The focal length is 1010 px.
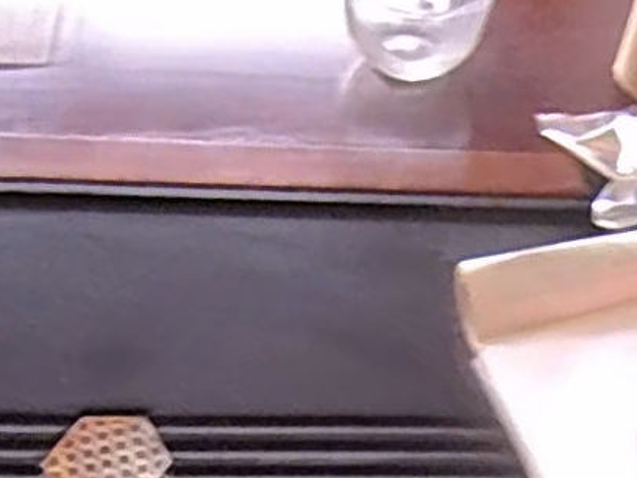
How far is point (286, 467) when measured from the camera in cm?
52.4

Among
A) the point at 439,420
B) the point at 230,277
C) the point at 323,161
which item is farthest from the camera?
the point at 323,161

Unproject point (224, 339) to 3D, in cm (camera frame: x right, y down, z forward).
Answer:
(-5.2, 5.6, 56.9)

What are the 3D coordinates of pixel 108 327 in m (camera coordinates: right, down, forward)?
(-0.117, 0.049, 0.581)

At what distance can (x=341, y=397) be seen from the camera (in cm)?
54.6

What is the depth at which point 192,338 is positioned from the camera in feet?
1.87

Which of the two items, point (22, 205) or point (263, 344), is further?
point (22, 205)

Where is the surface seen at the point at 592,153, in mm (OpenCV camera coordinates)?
(174, -54, 632)

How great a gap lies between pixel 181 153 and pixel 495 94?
9.12 inches

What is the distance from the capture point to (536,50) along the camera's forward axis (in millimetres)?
744

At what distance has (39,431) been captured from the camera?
53.2 cm

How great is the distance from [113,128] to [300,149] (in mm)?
119

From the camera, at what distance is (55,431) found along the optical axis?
0.53m

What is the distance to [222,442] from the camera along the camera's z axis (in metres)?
0.53

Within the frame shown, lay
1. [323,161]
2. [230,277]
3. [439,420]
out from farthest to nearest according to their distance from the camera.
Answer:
[323,161] → [230,277] → [439,420]

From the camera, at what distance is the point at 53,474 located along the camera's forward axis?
512mm

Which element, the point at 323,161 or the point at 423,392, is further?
the point at 323,161

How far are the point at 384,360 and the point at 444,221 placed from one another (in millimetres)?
119

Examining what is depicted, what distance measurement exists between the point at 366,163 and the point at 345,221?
0.06 metres

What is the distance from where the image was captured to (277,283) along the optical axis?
1.936 feet

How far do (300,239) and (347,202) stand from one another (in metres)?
0.05

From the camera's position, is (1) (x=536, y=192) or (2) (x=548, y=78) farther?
(2) (x=548, y=78)

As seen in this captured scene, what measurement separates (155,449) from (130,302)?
0.10 metres
